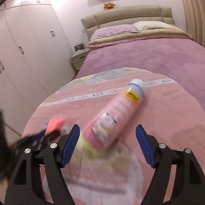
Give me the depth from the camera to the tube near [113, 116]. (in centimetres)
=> Depth: 16 centimetres.
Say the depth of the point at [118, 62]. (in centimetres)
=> It's 76 centimetres away.
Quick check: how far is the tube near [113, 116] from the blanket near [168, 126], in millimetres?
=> Approximately 105 millimetres.
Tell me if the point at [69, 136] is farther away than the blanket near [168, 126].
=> Nope
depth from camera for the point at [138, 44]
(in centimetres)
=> Estimated at 96 centimetres.
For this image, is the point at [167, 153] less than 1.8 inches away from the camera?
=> Nope
